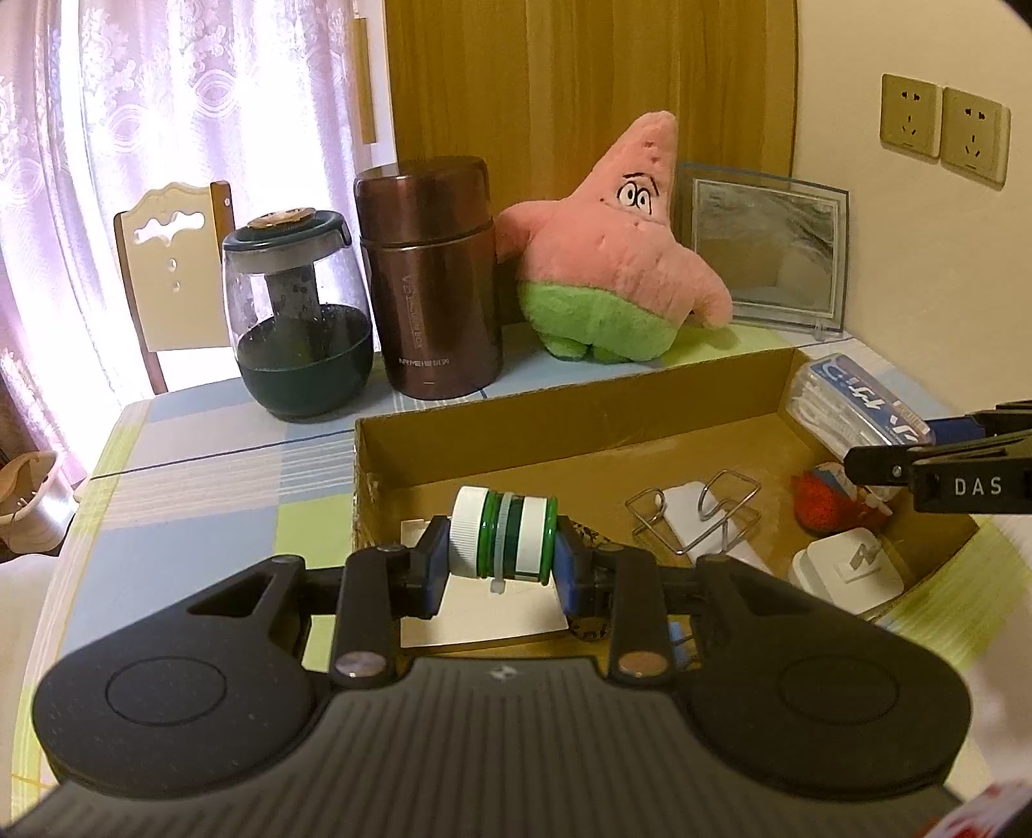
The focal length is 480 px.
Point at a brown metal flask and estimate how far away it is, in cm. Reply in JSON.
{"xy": [424, 213], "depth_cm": 33.5}
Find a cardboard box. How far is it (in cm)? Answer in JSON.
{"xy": [596, 443], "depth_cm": 33.9}
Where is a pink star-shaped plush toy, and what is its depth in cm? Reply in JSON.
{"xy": [607, 280], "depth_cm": 37.7}
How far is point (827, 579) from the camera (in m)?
0.208
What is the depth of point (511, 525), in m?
0.130
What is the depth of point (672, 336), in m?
0.421
